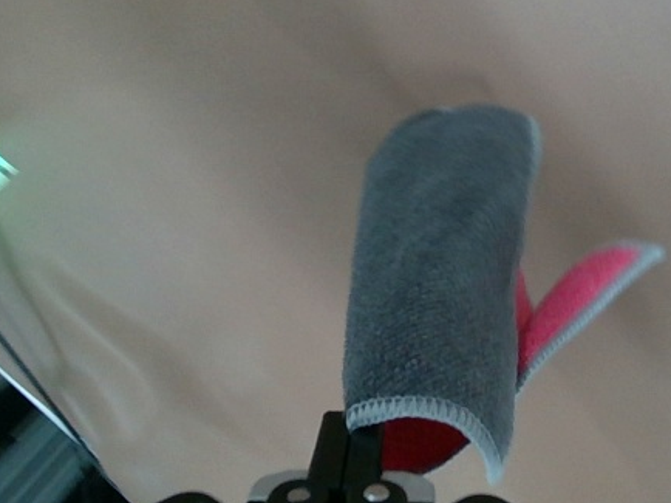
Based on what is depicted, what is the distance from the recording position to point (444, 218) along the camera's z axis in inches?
8.11

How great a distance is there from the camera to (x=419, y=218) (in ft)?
0.680

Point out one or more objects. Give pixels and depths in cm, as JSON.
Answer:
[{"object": "cloth", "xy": [447, 259], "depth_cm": 18.8}]

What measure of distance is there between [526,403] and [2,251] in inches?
22.87

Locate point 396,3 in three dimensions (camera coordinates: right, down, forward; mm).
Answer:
(46, -185, 436)

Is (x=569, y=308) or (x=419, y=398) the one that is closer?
(x=419, y=398)

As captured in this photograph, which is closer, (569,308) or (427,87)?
(569,308)

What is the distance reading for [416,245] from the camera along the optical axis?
0.194 m

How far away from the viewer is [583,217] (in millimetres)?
478

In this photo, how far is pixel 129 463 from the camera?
825 mm

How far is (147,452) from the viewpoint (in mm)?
802

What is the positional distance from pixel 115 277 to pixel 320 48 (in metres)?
0.346

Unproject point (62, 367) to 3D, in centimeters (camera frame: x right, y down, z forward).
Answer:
(-32.7, 13.9, 76.0)

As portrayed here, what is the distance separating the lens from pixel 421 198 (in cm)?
21.8

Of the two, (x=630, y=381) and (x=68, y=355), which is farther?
(x=68, y=355)

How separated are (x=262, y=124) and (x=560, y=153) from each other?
0.250 meters

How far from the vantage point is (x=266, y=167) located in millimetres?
539

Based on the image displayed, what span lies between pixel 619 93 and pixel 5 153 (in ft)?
1.866
